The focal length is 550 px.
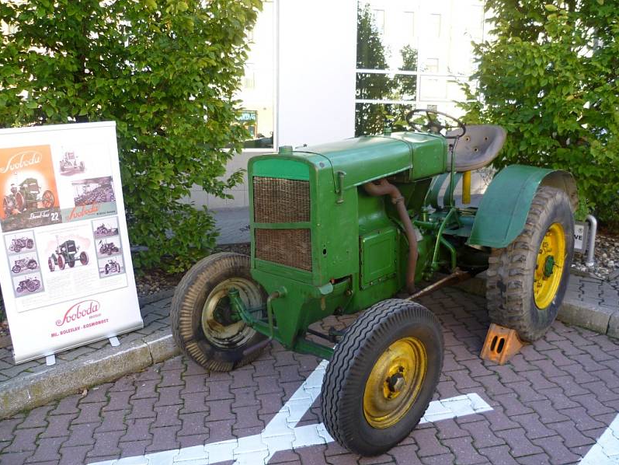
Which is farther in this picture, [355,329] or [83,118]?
[83,118]

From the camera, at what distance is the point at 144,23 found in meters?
4.24

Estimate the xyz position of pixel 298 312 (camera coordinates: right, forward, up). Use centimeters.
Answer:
(-6, 304, -44)

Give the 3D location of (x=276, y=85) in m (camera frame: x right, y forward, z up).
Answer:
(-0.52, 8.44, 2.26)

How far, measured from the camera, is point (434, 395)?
11.1ft

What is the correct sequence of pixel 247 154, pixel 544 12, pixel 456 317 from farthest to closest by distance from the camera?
pixel 247 154
pixel 544 12
pixel 456 317

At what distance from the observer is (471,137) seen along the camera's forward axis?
14.4 feet

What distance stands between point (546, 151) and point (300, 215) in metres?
3.37

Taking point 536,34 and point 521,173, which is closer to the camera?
point 521,173

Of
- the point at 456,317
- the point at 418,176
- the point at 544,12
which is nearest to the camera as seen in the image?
the point at 418,176

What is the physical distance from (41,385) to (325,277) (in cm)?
190

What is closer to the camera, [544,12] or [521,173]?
[521,173]

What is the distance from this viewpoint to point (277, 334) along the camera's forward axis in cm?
320

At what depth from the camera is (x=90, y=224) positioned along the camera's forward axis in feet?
12.5

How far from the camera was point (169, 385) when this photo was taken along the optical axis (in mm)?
3550

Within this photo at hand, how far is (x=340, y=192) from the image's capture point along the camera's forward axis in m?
2.88

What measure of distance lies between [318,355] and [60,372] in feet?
5.42

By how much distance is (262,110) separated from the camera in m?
8.53

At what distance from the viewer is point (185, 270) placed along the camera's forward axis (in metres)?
5.10

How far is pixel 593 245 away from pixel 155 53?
13.8 feet

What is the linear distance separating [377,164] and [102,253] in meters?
2.07

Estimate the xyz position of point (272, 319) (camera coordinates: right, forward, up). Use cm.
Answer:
(-21, 314, -50)

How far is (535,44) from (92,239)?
4.06 meters
